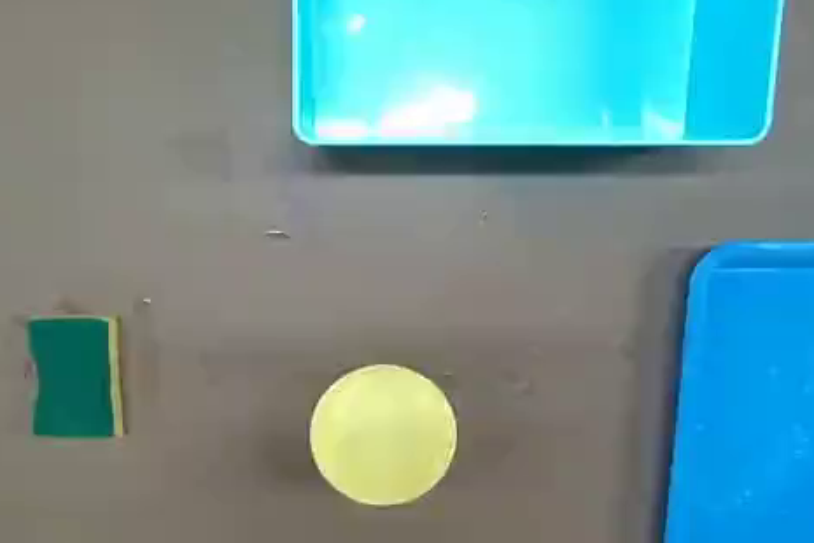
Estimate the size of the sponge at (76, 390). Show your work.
Physical size: about 10.8 cm
Edge pixels: (72, 315), (79, 437)
Size in the image = sqrt((79 - 72)^2 + (437 - 315)^2) = 122 px
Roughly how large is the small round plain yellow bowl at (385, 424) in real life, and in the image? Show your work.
Physical size: about 11.8 cm
Edge pixels: (310, 435), (456, 435)
Size in the image = 456 - 310 = 146 px
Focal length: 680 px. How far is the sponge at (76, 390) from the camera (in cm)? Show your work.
Depth = focal length * physical size / size in the image = 680 * 10.8 / 122 = 60.2 cm
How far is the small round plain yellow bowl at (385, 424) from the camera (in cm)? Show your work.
Depth = focal length * physical size / size in the image = 680 * 11.8 / 146 = 55.0 cm
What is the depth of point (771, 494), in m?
0.602
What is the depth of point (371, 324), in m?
0.575
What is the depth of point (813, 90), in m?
0.535
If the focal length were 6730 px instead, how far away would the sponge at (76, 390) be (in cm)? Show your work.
Depth = focal length * physical size / size in the image = 6730 * 10.8 / 122 = 595.8 cm
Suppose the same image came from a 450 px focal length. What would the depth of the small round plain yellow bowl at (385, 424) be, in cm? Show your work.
Depth = focal length * physical size / size in the image = 450 * 11.8 / 146 = 36.4 cm
